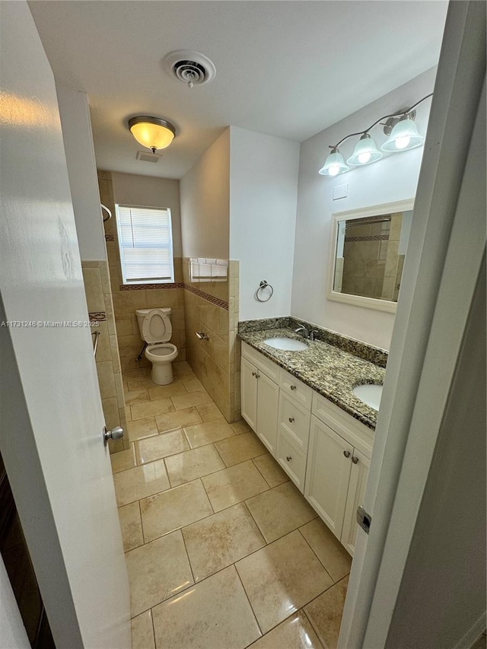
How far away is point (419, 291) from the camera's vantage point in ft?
1.45

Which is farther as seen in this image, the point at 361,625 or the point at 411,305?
the point at 361,625

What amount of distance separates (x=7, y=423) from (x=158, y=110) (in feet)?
6.62

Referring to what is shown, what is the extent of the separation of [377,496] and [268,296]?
1.81 metres

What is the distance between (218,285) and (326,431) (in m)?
1.49

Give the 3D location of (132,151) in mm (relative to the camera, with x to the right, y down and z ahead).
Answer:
(-1013, -1570, 2287)

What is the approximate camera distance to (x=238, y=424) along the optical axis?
2.38 m

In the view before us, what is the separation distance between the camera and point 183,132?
1.93 meters

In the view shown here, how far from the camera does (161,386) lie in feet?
9.90

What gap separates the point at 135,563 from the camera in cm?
131

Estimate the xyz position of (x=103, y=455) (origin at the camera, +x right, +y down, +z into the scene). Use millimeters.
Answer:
(-508, 476, 915)

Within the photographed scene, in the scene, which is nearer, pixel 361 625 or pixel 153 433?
pixel 361 625

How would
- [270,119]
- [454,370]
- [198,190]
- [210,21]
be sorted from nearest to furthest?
[454,370] < [210,21] < [270,119] < [198,190]

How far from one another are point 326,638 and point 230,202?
8.09ft

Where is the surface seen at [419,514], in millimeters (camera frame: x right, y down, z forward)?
(336, 363, 480)

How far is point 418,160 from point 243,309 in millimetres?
1455

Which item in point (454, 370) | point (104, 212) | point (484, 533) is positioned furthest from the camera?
point (104, 212)

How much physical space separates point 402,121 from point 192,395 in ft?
9.13

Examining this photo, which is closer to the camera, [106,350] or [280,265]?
[106,350]

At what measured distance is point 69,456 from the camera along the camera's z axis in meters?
0.51

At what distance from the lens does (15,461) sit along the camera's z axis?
35cm

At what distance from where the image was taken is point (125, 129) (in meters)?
1.90

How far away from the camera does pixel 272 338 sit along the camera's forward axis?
216 cm
